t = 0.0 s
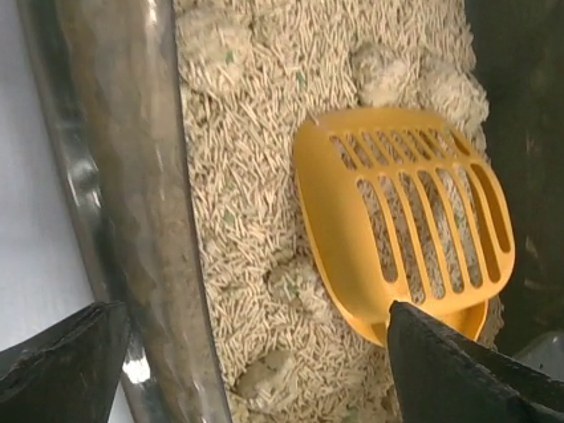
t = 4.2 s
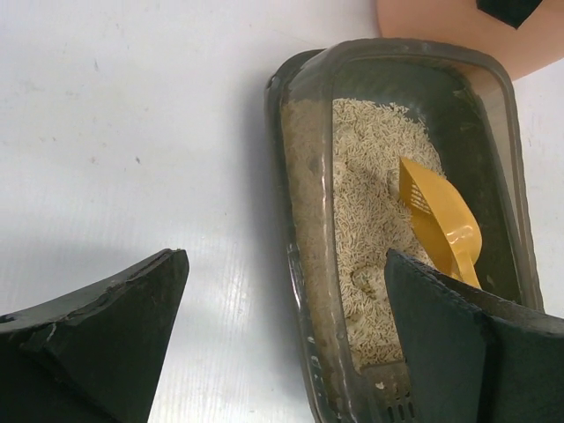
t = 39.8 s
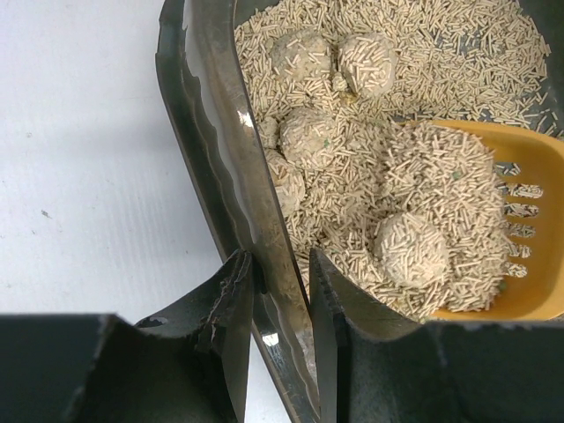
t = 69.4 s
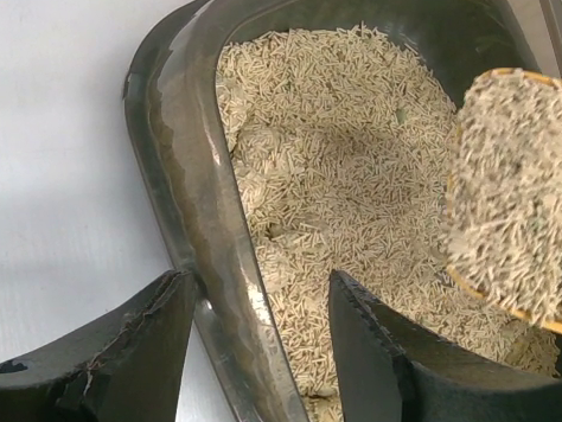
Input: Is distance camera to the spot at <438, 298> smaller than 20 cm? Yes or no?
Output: no
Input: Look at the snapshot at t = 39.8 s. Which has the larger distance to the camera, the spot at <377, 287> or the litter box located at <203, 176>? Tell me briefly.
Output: That's the spot at <377, 287>.
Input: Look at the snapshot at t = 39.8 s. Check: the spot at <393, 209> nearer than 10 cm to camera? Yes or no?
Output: no
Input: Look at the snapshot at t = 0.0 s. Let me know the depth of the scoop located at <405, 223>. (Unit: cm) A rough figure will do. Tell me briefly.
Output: Somewhere near 23 cm.
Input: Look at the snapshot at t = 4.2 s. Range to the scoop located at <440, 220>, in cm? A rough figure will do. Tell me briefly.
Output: Looks like 29 cm.
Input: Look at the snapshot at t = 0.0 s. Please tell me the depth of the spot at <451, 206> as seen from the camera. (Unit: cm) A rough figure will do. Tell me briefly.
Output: I'd say 24 cm.
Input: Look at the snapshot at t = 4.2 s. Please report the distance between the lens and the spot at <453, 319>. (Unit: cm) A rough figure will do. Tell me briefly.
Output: Around 9 cm.
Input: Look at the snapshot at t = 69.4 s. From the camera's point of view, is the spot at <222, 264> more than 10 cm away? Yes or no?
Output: yes
